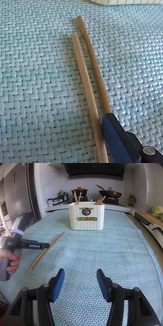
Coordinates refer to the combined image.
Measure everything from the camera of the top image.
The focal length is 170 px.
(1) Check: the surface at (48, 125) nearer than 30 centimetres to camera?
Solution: yep
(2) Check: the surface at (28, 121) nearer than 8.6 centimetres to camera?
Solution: nope
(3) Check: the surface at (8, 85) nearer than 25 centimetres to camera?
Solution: yep
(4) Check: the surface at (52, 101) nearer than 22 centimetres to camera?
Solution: yep
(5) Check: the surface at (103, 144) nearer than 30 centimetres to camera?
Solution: yep
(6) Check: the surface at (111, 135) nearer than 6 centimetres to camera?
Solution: nope
